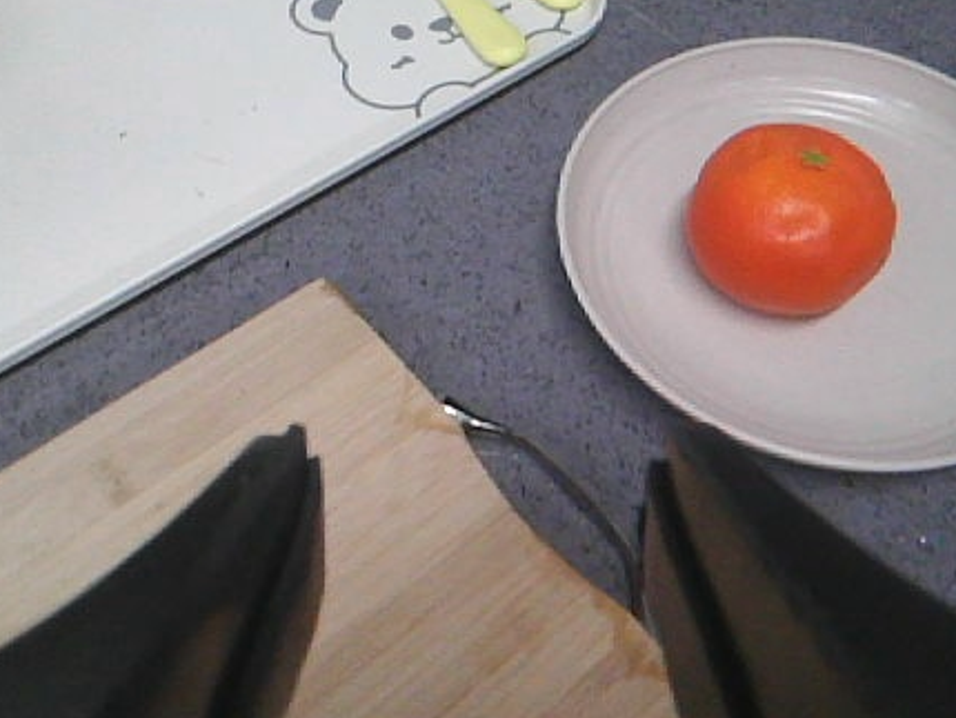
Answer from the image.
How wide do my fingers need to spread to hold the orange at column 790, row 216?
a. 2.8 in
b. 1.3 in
a. 2.8 in
